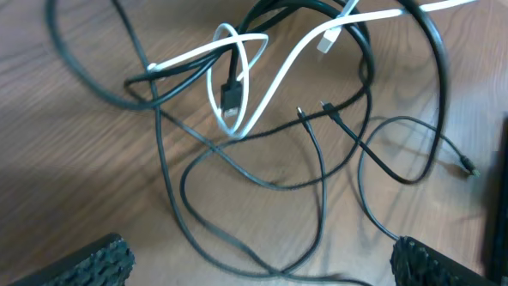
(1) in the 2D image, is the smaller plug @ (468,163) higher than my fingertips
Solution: Yes.
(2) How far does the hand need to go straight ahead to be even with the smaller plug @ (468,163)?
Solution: Around 29 centimetres forward.
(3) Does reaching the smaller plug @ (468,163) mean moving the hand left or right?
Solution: Right.
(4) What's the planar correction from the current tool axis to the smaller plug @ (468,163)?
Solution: Shift 30 centimetres right and 12 centimetres down.
